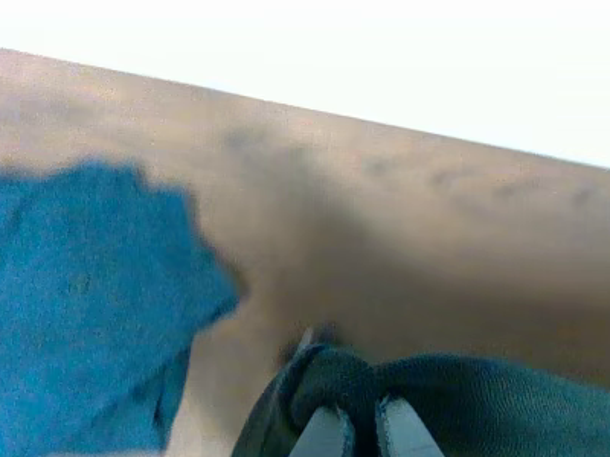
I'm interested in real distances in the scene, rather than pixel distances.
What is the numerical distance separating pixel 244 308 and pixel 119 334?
0.479ft

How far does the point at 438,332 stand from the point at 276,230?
23.1 centimetres

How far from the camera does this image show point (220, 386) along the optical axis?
1.703 feet

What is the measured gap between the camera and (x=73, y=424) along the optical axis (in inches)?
16.55

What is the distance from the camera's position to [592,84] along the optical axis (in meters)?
0.639

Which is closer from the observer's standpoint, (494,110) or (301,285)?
(301,285)

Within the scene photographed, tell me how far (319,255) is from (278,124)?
0.665 feet

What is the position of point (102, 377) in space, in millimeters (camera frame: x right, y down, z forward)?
(-167, 124, 435)

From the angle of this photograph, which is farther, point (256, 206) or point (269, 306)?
point (256, 206)

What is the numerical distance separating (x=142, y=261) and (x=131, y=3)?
0.323 m

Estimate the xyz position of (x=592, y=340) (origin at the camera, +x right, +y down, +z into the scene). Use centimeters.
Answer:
(37.7, 14.7, 60.6)

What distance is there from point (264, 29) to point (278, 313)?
1.145ft

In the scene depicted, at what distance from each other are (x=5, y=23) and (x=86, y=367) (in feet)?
1.564

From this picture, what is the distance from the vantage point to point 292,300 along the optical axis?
0.573 metres

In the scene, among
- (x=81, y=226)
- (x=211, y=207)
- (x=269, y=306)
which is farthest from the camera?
(x=211, y=207)

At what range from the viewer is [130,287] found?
0.486 metres

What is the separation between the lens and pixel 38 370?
0.419 meters

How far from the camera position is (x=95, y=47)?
2.234ft

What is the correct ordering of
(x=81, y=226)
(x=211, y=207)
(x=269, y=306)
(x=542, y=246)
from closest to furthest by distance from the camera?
1. (x=81, y=226)
2. (x=269, y=306)
3. (x=211, y=207)
4. (x=542, y=246)

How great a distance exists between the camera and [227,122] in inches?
26.73

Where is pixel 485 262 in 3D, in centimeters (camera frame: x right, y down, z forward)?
(24.1, 4.6, 63.8)

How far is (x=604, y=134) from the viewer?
71.6cm
